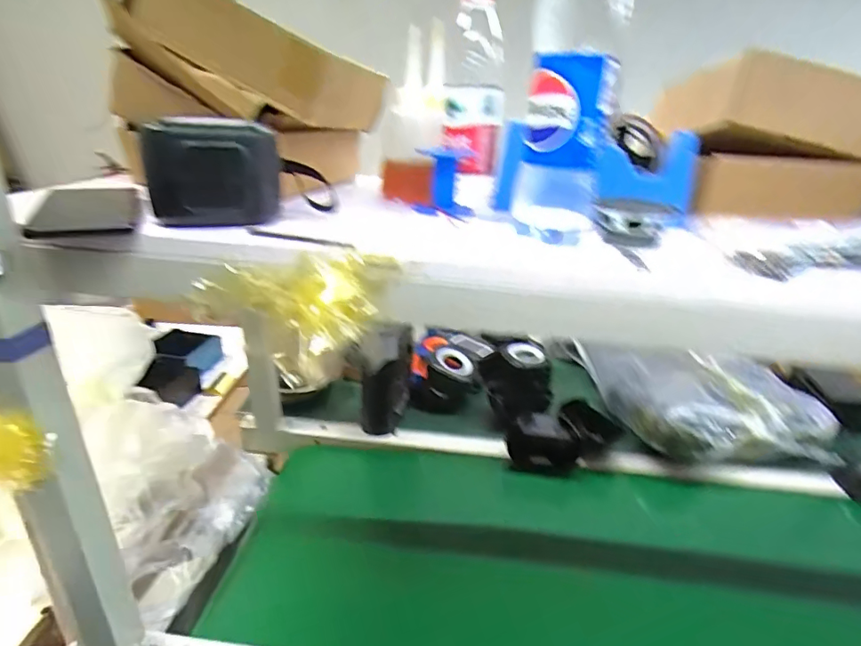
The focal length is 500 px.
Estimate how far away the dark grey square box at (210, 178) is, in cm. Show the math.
Endpoints: (142, 166), (282, 166)
Actual span ≈ 11.6 cm
Apparent span = 282 - 142 = 140 px
Depth = focal length · actual span / apparent span = 500 · 11.6 / 140 = 41.4 cm
